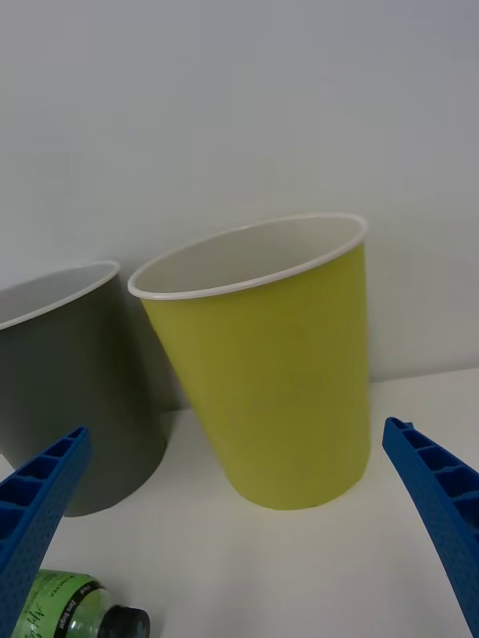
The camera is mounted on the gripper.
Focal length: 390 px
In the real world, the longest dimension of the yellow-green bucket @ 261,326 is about 27.9 cm.
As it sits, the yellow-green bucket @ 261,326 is 22.8 cm tall.
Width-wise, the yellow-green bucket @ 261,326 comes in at 16.2 cm.
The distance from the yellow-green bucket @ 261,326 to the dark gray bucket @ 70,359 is 18.7 cm.
